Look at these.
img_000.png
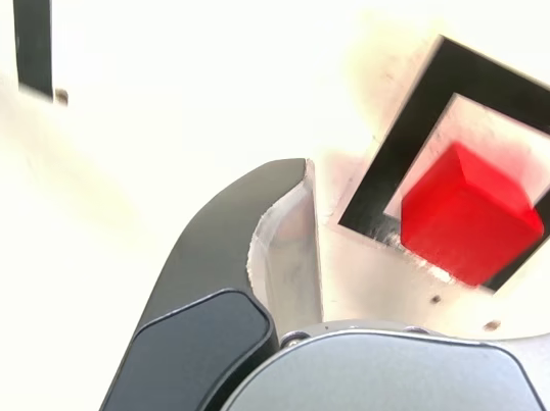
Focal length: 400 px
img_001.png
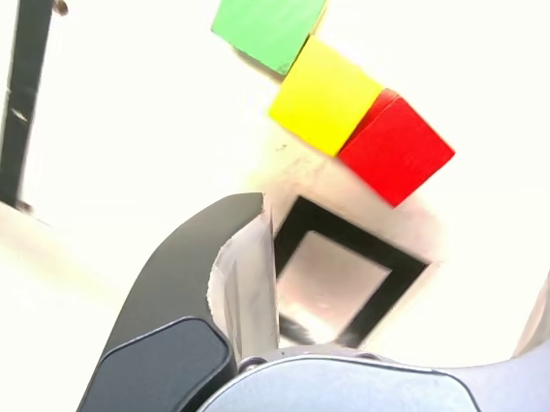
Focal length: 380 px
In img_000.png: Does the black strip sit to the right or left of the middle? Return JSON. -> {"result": "left"}
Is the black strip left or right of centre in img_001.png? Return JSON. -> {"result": "left"}
